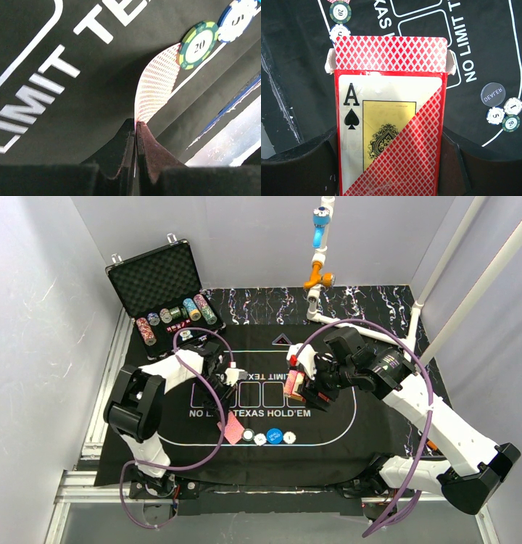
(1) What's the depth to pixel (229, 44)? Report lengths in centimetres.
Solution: 20.0
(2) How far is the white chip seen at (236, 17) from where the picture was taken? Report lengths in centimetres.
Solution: 17.5
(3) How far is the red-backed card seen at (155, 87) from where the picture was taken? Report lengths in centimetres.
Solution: 17.5
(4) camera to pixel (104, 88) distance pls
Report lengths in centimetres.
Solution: 15.4
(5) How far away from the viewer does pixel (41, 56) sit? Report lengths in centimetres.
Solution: 11.5
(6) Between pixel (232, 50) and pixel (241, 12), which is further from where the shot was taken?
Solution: pixel (232, 50)
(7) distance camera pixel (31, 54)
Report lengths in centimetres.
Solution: 11.1
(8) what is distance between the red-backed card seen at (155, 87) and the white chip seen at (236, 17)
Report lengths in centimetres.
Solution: 8.2
